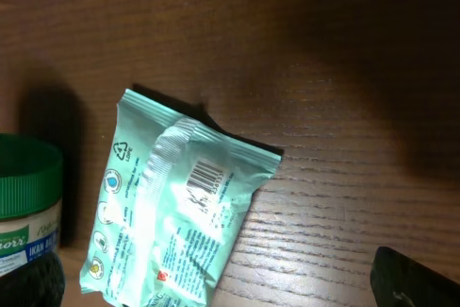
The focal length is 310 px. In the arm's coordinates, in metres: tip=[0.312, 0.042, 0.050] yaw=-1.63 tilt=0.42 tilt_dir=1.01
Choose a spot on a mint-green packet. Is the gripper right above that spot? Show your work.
Mint-green packet: at (184, 176)
Going straight down, the gripper lands at: (259, 208)
Error right in the image: about -0.031 m
Error up in the image: about 0.018 m
Image right, in the arm's axes = (cos(yaw), sin(yaw)) = (cos(-1.63), sin(-1.63)) = (-0.059, -0.998)
Image up, in the arm's axes = (-sin(yaw), cos(yaw)) = (0.998, -0.059)
Move = error right * image right + error up * image up = -0.031 * (-0.059, -0.998) + 0.018 * (0.998, -0.059) = (0.020, 0.030) m
New position = tip + move = (0.312, 0.042) + (0.020, 0.030) = (0.332, 0.072) m
Distance to move = sqrt(0.020^2 + 0.030^2) = 0.036 m
Lined up (within 0.02 m)? 0.036 >= 0.02, so no
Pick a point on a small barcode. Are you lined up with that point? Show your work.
Small barcode: at (205, 179)
Going straight down, the gripper lands at: (259, 208)
Error right in the image: about -0.021 m
Error up in the image: about 0.017 m
Image right, in the arm's axes = (cos(yaw), sin(yaw)) = (cos(-1.63), sin(-1.63)) = (-0.059, -0.998)
Image up, in the arm's axes = (-sin(yaw), cos(yaw)) = (0.998, -0.059)
Move = error right * image right + error up * image up = -0.021 * (-0.059, -0.998) + 0.017 * (0.998, -0.059) = (0.018, 0.020) m
New position = tip + move = (0.312, 0.042) + (0.018, 0.020) = (0.330, 0.062) m
Distance to move = sqrt(0.018^2 + 0.020^2) = 0.027 m
Lined up (within 0.02 m)? 0.027 >= 0.02, so no
